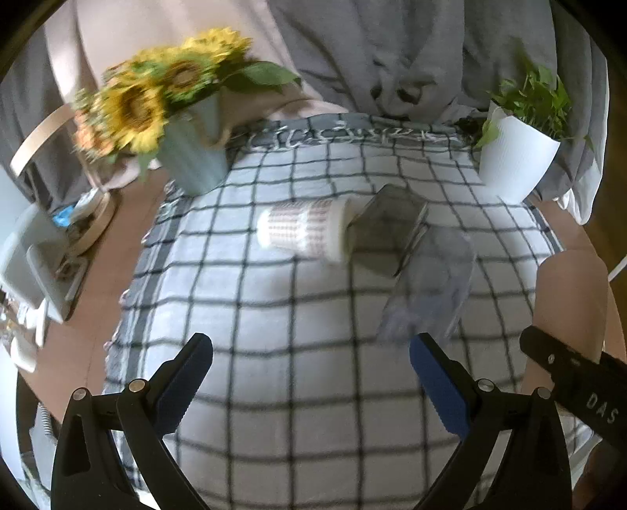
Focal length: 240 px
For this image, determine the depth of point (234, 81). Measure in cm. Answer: roughly 30.9 centimetres
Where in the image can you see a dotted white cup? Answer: (304, 230)
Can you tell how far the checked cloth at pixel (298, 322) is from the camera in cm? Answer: roughly 23.6 centimetres
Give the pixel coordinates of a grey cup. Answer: (386, 230)
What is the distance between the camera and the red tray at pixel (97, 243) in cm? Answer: I can't tell, because I don't see any red tray.
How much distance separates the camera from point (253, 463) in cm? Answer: roughly 16.0 centimetres
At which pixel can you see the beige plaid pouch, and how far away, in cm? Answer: This photo doesn't show any beige plaid pouch.
